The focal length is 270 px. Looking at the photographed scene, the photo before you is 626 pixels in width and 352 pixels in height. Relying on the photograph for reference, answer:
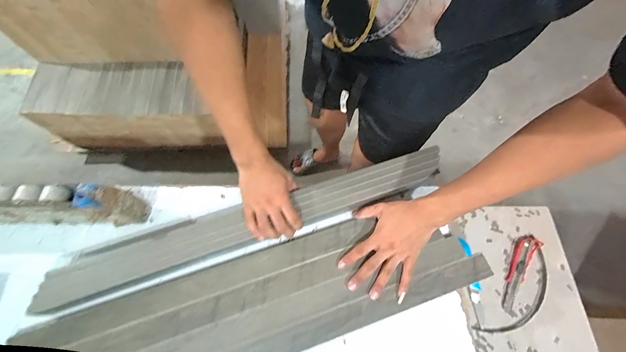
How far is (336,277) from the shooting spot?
501 millimetres

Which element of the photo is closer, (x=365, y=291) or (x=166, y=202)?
(x=365, y=291)

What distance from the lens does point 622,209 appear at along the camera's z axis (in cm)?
155.2

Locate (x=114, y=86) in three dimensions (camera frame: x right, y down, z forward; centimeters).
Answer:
(-84.8, -38.3, 115.2)

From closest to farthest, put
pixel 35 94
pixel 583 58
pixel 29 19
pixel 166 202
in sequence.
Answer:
pixel 166 202, pixel 29 19, pixel 35 94, pixel 583 58

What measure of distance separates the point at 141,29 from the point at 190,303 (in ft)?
3.98

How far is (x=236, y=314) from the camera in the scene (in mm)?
476

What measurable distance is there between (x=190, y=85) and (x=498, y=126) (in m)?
1.75

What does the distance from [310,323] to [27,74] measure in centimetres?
241.7

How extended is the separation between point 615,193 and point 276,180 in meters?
2.19

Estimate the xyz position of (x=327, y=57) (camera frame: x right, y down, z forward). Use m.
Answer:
(0.028, -0.228, 0.519)

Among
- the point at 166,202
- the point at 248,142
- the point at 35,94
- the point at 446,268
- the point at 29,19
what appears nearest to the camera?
the point at 248,142

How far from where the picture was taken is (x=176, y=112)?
1.12 meters

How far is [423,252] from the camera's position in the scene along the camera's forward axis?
512mm

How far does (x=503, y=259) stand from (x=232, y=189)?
67.4 centimetres

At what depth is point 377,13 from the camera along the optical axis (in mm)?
280

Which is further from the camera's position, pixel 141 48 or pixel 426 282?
pixel 141 48

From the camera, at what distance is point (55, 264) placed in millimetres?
510

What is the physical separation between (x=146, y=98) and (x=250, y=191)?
3.102 ft

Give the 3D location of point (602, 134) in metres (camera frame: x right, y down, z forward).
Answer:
(0.333, -0.048, 0.310)

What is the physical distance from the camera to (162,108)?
3.720 ft

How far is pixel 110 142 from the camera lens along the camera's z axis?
144.9 centimetres

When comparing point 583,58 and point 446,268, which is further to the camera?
point 583,58
